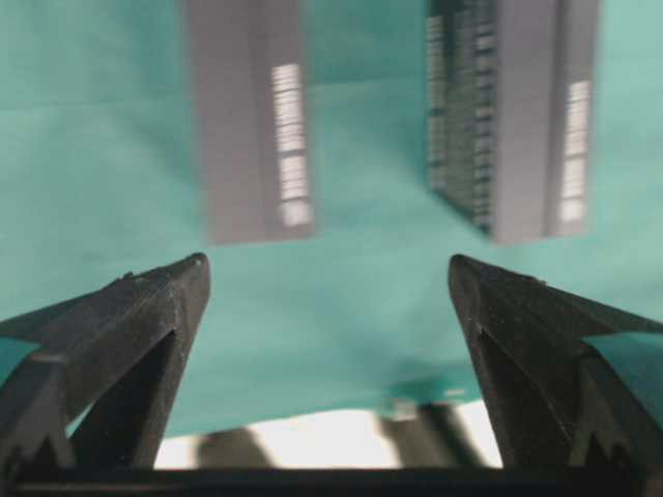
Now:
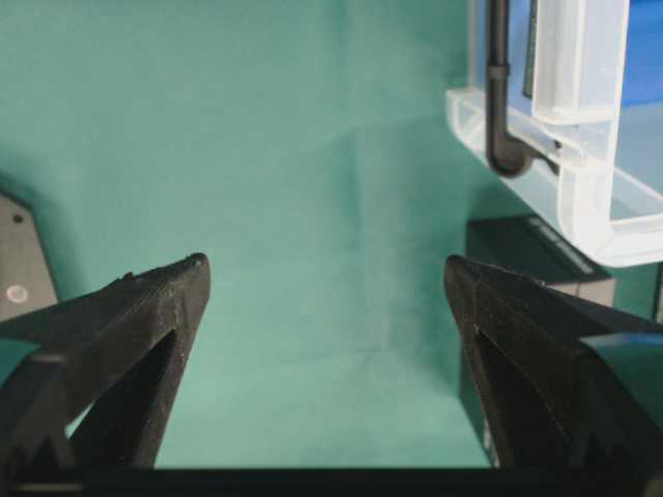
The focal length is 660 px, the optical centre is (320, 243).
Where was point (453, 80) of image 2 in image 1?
out of view
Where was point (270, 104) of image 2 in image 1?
out of view
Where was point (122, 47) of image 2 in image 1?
out of view
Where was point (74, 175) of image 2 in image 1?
out of view
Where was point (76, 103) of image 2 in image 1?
out of view
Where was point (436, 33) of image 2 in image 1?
out of view
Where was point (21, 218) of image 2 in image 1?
out of view
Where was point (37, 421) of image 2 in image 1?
on the gripper
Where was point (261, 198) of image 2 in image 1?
out of view
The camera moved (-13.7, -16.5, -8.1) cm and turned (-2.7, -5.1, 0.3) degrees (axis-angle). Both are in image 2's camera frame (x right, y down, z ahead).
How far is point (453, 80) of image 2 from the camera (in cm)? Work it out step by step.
Same point in image 1: out of view, so can't triangulate
Depth by eye: about 37.7 cm
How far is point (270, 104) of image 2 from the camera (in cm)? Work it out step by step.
Same point in image 1: out of view, so can't triangulate
Depth by eye: about 36.5 cm
